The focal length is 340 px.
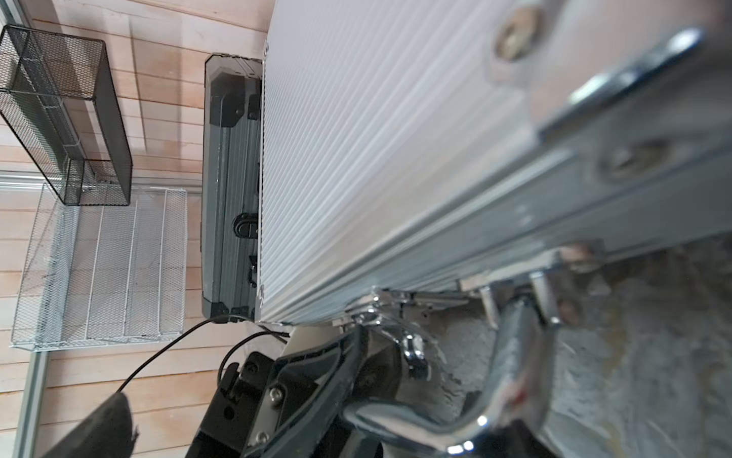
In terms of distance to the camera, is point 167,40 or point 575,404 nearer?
point 575,404

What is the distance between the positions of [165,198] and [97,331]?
1.014 ft

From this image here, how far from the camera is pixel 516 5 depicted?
5.2 centimetres

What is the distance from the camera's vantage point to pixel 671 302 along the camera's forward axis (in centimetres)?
10.5

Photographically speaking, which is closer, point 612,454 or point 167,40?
point 612,454

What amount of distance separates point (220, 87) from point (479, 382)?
320 mm

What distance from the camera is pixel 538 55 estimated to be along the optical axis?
0.050m

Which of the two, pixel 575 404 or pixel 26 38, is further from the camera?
pixel 26 38

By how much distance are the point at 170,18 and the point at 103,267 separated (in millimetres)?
503

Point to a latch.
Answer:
[381,309]

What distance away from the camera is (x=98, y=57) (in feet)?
1.445

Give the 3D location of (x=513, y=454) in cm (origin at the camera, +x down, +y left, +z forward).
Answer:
(4.5, -3.0, 8.2)

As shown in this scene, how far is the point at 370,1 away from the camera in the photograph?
0.090m

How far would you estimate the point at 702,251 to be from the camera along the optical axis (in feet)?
0.327

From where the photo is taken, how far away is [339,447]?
5.64 inches

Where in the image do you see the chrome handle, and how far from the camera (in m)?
[465,425], 0.086 m

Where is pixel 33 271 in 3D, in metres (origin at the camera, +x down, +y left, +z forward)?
(0.084, 0.689, 0.587)

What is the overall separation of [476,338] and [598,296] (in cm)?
5.5

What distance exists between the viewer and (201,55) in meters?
0.552
